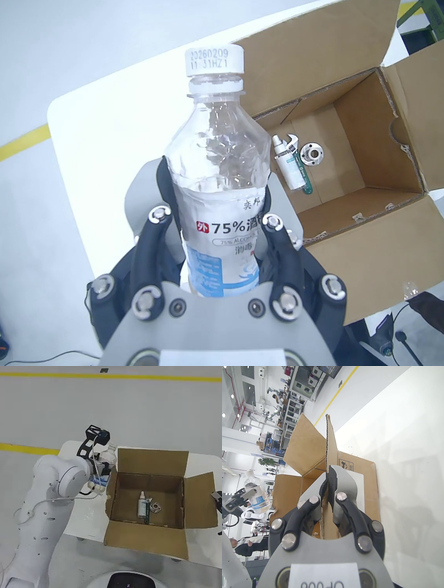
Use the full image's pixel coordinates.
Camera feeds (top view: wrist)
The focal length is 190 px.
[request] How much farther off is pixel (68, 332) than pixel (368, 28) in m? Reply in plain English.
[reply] 0.899 m, approximately.
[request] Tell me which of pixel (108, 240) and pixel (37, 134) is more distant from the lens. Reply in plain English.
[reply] Pixel (37, 134) is more distant.
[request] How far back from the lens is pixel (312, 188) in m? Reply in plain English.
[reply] Roughly 0.469 m.
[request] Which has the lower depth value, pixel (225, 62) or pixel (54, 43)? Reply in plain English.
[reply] Pixel (225, 62).
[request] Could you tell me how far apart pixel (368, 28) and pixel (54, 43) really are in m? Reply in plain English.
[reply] Looks like 1.850 m.
